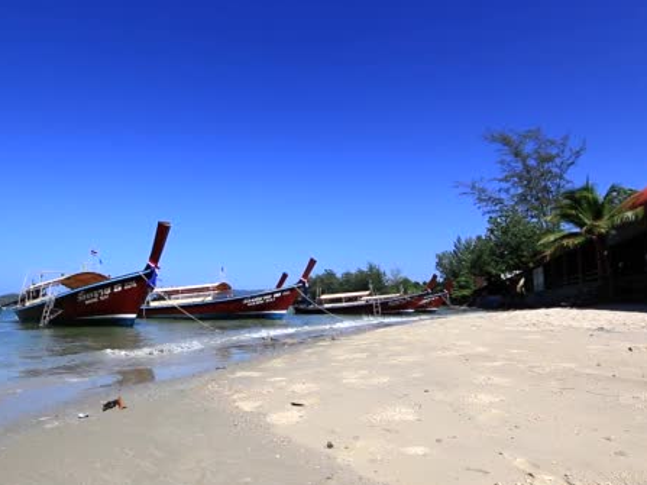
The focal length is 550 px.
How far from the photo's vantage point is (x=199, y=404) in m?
5.90

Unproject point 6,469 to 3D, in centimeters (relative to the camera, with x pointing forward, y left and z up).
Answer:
(381, 224, -160)

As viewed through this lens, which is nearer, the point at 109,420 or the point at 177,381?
the point at 109,420

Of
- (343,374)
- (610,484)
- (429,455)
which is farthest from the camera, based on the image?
(343,374)

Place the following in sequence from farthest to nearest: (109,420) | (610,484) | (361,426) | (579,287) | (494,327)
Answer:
1. (579,287)
2. (494,327)
3. (109,420)
4. (361,426)
5. (610,484)

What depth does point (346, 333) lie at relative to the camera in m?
17.9

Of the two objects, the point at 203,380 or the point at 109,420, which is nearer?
the point at 109,420

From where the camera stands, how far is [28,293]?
32298 mm

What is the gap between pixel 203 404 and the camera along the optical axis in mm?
5894

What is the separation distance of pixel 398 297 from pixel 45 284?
24.1 metres

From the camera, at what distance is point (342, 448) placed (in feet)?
12.8

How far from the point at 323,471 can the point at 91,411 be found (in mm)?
3491

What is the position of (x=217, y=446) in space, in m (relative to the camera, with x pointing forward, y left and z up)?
(4.14, 0.80, -1.54)

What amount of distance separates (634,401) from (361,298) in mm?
40747

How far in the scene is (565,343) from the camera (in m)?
9.02

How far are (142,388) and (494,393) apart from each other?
4678mm

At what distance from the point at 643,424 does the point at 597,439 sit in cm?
53

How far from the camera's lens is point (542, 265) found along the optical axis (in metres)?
33.3

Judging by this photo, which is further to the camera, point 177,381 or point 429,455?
point 177,381

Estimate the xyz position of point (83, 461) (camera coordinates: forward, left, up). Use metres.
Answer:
(3.91, 1.73, -1.58)

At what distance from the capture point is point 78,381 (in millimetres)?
8546

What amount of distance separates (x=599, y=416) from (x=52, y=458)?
4145 millimetres

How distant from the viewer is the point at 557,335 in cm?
1060
